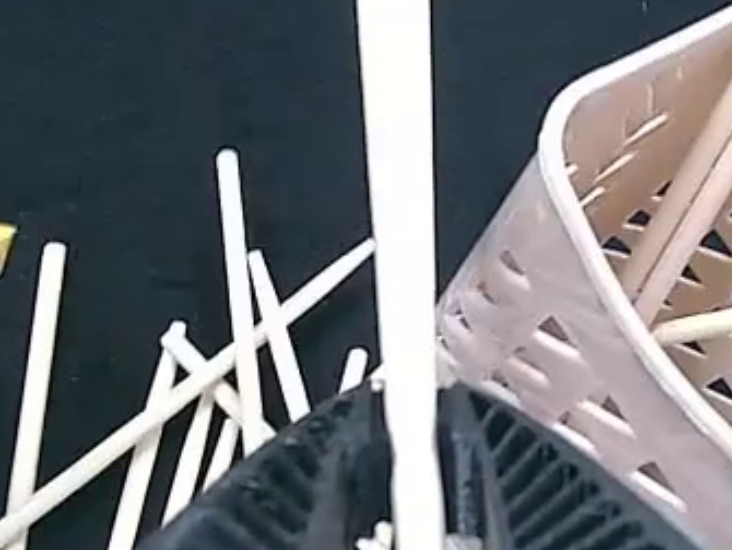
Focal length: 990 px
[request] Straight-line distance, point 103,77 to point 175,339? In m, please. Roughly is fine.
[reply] Roughly 0.08 m.
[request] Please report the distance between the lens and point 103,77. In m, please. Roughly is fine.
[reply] Roughly 0.31 m.
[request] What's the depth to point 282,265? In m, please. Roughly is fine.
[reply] Roughly 0.30 m.
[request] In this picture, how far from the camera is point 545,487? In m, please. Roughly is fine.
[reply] Roughly 0.11 m.
